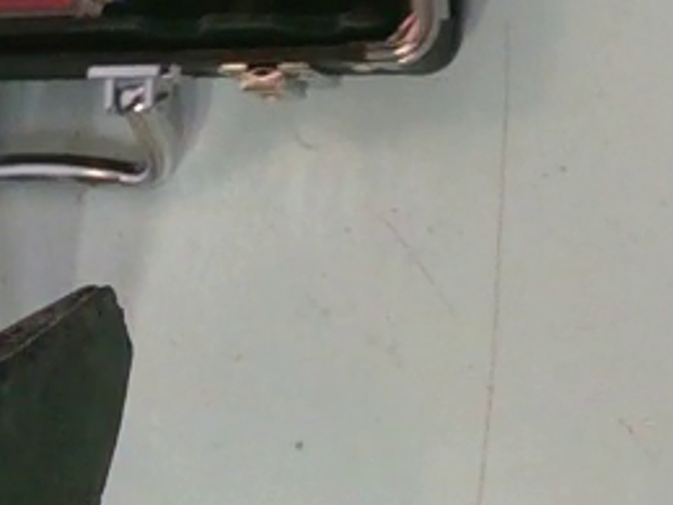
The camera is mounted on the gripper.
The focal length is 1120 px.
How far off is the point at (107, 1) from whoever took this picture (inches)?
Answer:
13.6
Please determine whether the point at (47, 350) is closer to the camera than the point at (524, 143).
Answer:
Yes.
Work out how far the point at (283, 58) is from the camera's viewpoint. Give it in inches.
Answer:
12.1
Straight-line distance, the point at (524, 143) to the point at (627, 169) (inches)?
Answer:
1.2
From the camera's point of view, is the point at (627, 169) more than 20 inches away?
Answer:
No.
